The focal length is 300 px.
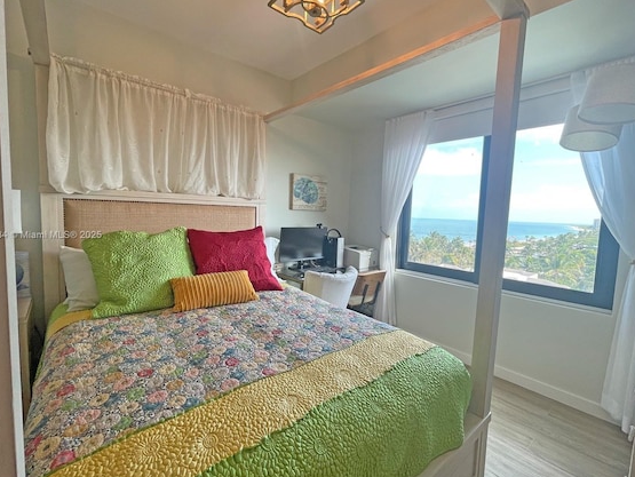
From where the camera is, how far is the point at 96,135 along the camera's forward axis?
207 centimetres

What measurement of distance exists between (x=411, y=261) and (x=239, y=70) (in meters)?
2.65

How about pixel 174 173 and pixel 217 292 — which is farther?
pixel 174 173

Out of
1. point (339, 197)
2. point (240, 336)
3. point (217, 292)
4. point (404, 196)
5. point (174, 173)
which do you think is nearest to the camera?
point (240, 336)

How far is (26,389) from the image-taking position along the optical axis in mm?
1581

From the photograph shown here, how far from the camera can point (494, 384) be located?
243 centimetres

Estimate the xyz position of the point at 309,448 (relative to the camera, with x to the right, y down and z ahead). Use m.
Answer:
(-0.02, 0.57, 0.80)

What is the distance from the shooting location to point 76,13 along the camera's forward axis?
2028 mm

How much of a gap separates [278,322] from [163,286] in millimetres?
732

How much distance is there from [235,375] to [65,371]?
0.61 meters

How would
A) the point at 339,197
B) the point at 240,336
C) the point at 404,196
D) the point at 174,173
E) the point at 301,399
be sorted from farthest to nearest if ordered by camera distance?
the point at 339,197, the point at 404,196, the point at 174,173, the point at 240,336, the point at 301,399

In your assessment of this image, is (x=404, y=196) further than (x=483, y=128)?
Yes

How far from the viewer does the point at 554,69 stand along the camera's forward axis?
6.76 ft

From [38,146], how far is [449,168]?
3.36 m

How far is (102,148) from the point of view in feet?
6.80

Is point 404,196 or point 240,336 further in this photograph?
point 404,196

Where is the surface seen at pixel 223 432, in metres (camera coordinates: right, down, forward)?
(-0.25, 0.52, 0.80)

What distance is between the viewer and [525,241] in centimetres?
248

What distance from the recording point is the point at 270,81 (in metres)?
3.00

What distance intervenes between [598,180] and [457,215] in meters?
1.11

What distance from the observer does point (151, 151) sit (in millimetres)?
2270

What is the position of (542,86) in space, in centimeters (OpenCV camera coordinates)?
(175, -118, 226)

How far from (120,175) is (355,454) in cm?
229
